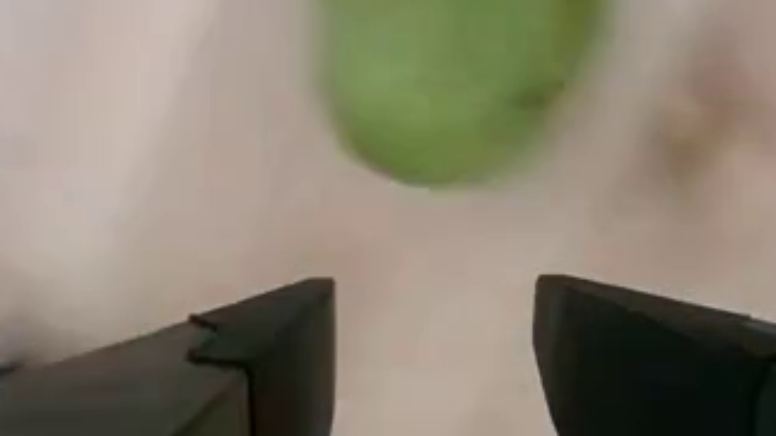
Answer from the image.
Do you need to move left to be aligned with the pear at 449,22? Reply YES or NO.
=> NO
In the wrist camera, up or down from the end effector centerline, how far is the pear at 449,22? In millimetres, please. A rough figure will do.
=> 28 mm up
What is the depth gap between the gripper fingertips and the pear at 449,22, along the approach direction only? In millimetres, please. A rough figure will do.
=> 94 mm
